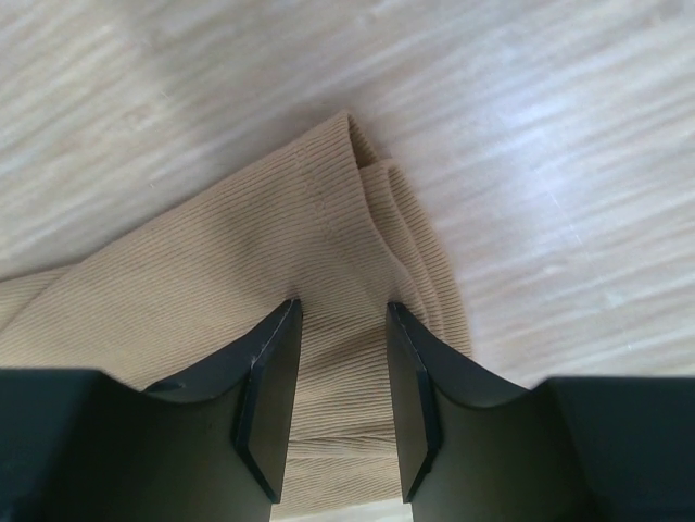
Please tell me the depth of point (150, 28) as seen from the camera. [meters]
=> about 0.127 m
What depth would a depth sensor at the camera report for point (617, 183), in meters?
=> about 0.134 m
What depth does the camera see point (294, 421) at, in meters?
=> about 0.175 m
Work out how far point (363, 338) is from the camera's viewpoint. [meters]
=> about 0.157 m
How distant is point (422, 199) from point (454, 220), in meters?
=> about 0.013 m
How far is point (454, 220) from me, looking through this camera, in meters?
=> about 0.144 m
